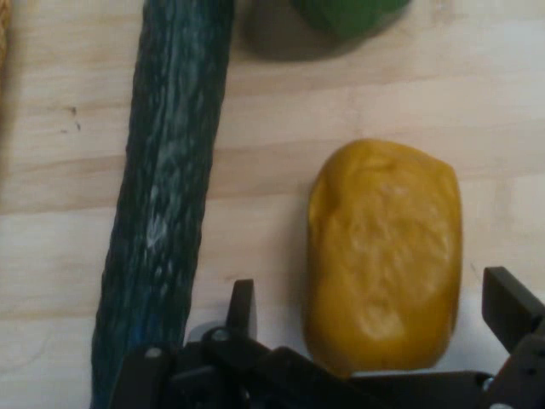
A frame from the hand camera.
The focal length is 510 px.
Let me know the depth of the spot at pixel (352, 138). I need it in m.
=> Roughly 0.22 m.
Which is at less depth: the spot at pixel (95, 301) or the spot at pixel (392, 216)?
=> The spot at pixel (392, 216) is in front.
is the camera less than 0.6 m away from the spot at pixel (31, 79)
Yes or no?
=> Yes
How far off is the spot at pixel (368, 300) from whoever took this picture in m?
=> Roughly 0.16 m.
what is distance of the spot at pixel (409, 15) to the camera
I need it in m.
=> It's roughly 0.23 m from the lens.
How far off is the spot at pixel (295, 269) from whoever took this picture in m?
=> 0.21 m, roughly.
